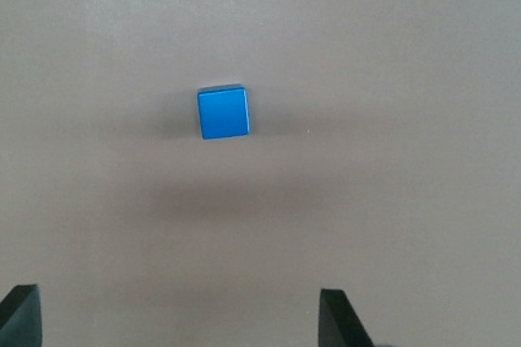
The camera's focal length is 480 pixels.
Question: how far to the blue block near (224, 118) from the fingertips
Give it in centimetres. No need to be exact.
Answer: 34

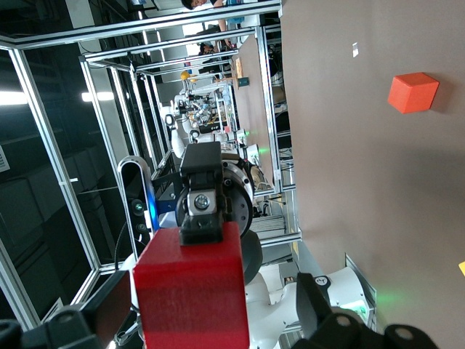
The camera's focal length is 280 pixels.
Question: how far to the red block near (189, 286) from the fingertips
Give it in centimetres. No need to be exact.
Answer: 3

